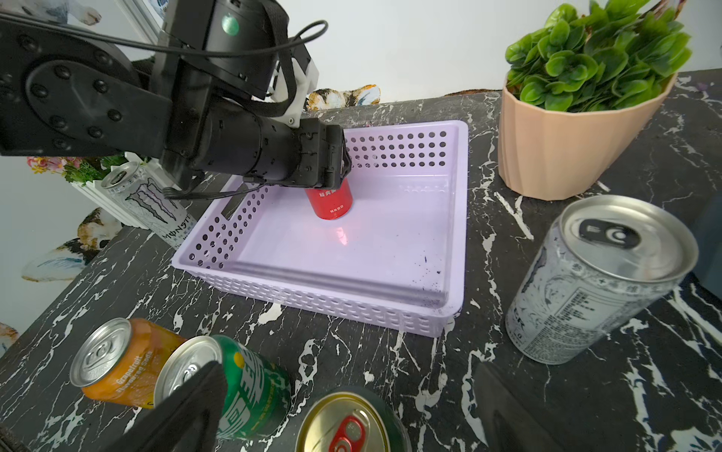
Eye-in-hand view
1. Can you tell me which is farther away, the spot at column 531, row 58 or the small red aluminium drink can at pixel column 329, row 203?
Between the small red aluminium drink can at pixel column 329, row 203 and the spot at column 531, row 58, the one that lies farther from the camera is the small red aluminium drink can at pixel column 329, row 203.
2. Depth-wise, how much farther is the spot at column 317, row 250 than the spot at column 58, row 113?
The difference in camera distance, the spot at column 317, row 250 minus the spot at column 58, row 113, is 23.5 cm.
